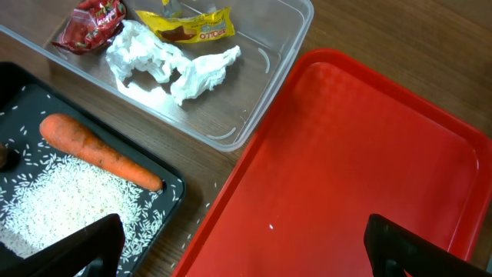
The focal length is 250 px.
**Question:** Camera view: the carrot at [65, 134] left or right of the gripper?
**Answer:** Left

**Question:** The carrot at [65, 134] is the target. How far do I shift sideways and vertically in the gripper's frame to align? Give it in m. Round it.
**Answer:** Left: 0.20 meters / down: 0.04 meters

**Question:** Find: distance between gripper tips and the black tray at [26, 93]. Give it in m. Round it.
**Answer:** Roughly 0.37 meters

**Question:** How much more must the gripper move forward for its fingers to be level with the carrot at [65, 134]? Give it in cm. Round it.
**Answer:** Roughly 18 centimeters

